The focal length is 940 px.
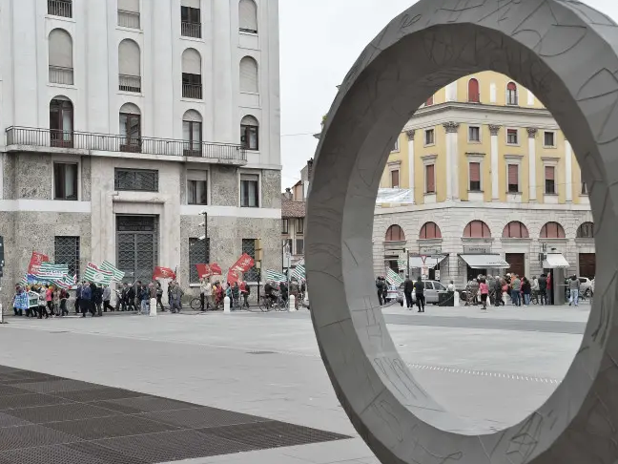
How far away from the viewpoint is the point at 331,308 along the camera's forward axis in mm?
7171

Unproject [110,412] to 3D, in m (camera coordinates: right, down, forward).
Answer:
(-2.35, 2.13, 11.15)

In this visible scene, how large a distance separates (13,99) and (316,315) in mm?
40238

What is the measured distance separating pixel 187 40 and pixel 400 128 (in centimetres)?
4416

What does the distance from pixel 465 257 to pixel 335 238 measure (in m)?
56.4

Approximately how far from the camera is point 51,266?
134 feet

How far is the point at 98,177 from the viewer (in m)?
46.6

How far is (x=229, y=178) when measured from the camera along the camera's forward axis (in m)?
50.8

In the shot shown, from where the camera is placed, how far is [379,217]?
2730 inches

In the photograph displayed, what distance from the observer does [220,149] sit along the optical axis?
164 ft

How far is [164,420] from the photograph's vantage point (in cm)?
1055

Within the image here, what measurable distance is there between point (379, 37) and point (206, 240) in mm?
43904

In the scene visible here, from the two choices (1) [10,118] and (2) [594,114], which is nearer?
(2) [594,114]

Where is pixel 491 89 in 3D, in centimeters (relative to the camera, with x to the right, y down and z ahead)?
(1244, -971, 6380)

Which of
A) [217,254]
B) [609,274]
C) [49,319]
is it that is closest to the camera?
[609,274]

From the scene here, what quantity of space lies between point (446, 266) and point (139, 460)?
56.0 m

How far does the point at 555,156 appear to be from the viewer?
201 ft

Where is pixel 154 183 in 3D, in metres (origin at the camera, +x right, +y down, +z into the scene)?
(-8.00, -2.49, 48.73)

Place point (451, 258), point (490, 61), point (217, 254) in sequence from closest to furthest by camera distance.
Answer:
point (490, 61) < point (217, 254) < point (451, 258)

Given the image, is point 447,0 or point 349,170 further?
point 349,170

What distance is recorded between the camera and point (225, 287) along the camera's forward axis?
47.2 meters

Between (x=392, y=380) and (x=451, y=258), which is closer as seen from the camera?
(x=392, y=380)

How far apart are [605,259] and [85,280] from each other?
134 feet
